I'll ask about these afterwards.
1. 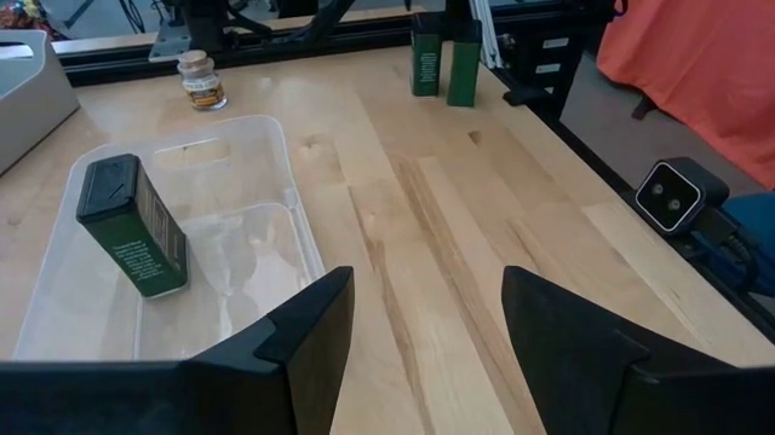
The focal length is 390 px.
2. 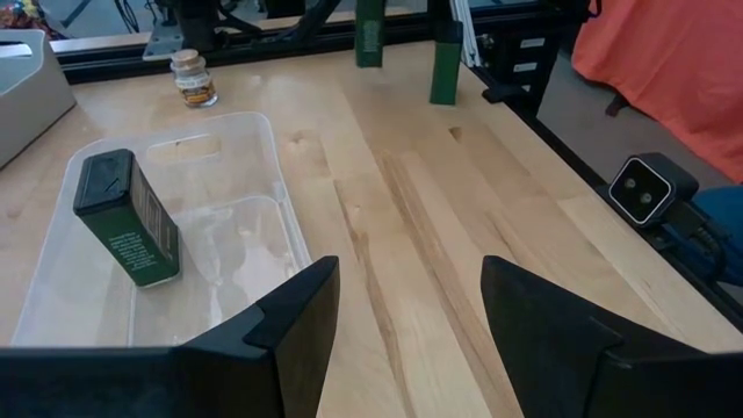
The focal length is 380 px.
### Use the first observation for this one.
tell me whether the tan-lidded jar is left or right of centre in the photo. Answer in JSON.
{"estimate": "left"}

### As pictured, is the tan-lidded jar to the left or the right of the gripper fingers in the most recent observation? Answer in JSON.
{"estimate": "left"}

